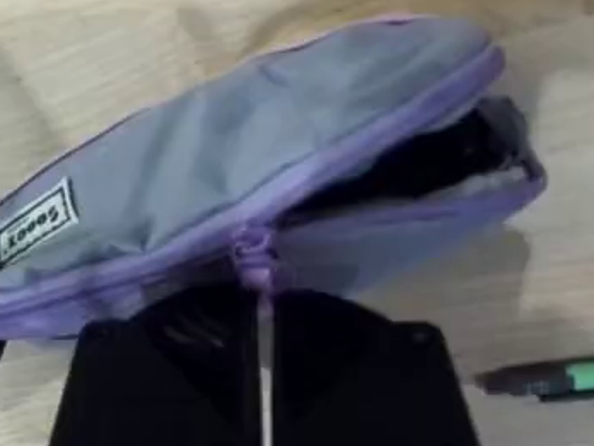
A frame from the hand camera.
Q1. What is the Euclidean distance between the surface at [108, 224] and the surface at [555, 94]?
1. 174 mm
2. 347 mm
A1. 1.

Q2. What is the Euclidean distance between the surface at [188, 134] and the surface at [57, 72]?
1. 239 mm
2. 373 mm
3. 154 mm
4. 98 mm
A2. 4.

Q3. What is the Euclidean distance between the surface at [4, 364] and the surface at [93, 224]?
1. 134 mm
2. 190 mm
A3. 1.

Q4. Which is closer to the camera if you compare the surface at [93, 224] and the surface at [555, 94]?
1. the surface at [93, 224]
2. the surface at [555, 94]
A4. 1.

